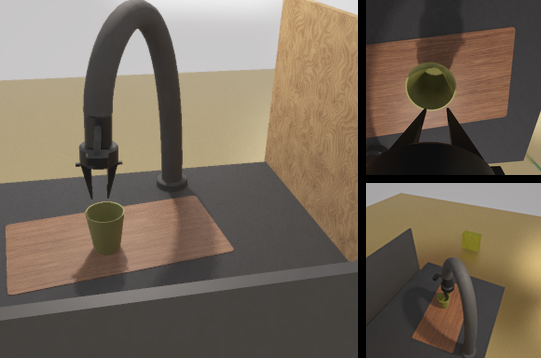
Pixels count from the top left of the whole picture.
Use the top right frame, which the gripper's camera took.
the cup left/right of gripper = left
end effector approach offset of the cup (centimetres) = 11.1
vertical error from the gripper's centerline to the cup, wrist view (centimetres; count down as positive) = -0.4
